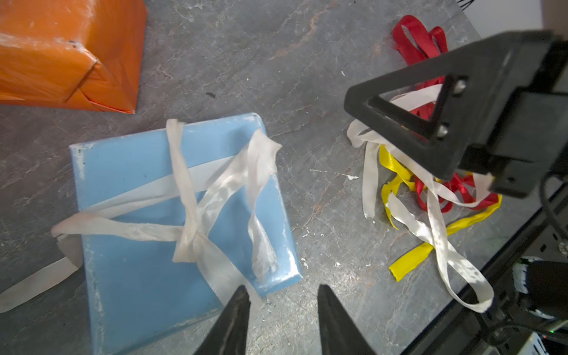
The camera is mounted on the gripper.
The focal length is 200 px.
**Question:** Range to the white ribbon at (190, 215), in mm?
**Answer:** 127

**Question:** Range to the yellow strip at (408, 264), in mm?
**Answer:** 248

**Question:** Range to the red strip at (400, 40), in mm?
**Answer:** 329

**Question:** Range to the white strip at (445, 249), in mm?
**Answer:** 251

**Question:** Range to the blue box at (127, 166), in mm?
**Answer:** 134

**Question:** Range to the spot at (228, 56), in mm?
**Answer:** 263

